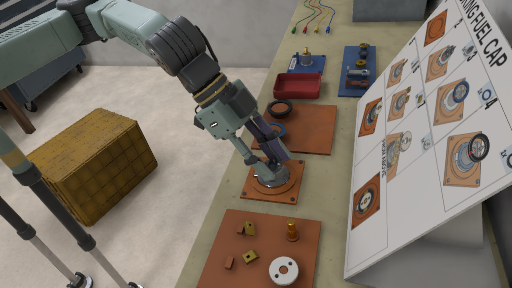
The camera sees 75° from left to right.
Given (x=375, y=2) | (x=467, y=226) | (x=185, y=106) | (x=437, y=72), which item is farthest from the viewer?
(x=185, y=106)

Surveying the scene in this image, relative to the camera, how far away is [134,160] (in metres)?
1.765

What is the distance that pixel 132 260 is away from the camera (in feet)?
4.847

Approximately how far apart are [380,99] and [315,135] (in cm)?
14.1

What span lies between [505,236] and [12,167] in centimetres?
100.3

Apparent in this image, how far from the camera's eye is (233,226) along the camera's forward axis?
0.546 meters

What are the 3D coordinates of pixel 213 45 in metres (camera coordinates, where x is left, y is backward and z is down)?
(0.327, -2.593, -0.758)

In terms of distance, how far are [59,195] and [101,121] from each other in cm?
42.2

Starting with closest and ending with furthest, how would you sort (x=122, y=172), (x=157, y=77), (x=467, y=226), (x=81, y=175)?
1. (x=467, y=226)
2. (x=81, y=175)
3. (x=122, y=172)
4. (x=157, y=77)

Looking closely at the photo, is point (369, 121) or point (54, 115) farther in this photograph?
point (54, 115)

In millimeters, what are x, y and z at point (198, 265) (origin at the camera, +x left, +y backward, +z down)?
(87, -509, 183)

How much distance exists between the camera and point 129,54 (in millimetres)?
2856

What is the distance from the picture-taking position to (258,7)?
2.306 meters

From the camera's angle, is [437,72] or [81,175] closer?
[437,72]

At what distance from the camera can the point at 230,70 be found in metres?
2.652

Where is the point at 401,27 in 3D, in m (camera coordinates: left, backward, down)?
(-0.438, -1.015, -0.351)

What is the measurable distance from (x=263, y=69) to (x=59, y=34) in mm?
2013

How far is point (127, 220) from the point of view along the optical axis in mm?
1650

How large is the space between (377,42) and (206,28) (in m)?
1.798

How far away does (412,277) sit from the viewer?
45.1cm

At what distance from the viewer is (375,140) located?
57.1 cm

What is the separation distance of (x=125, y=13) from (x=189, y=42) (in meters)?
0.187

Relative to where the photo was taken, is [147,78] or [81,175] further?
[147,78]
